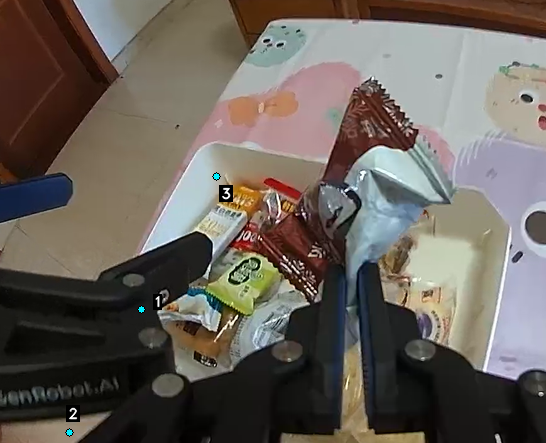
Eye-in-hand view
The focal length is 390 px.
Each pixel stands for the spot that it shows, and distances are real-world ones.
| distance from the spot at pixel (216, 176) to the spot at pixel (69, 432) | 1.143 m |
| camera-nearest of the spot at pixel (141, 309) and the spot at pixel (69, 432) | the spot at pixel (141, 309) |
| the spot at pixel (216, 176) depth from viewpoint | 0.426 m |
